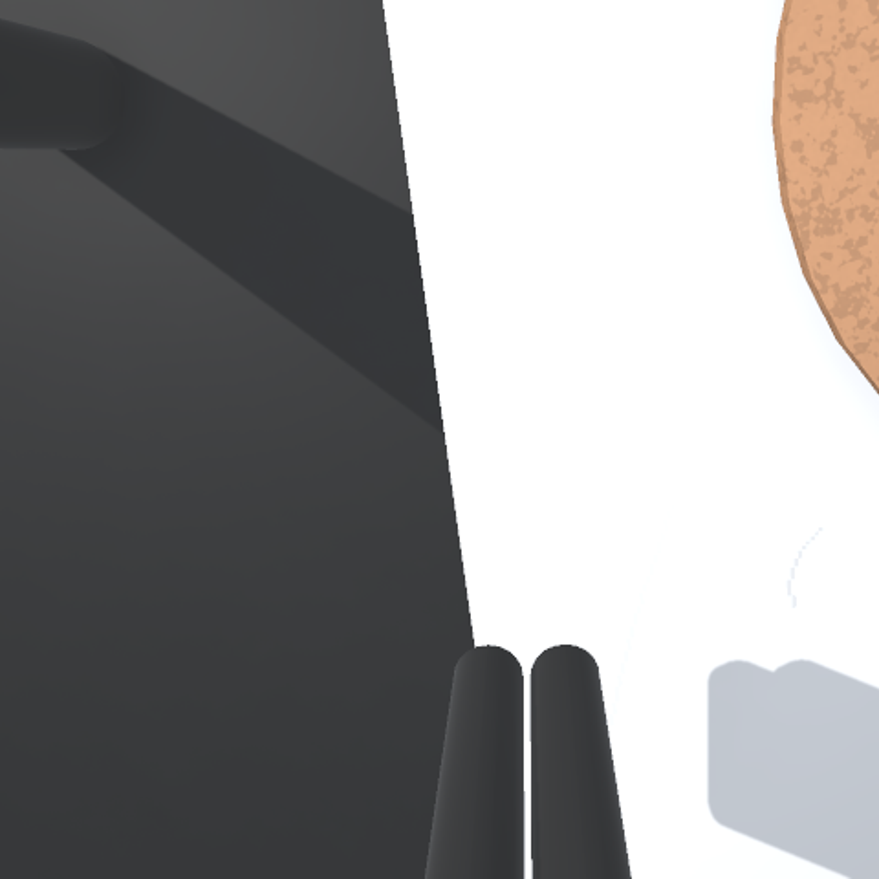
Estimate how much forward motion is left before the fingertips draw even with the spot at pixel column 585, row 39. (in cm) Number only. 2.2
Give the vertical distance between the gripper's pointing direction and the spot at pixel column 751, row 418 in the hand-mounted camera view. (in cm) up by 3.0
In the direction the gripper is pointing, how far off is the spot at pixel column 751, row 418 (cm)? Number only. 2.4
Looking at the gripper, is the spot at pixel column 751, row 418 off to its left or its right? right
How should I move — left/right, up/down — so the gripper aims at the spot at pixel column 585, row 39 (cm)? right by 0.7, up by 7.2
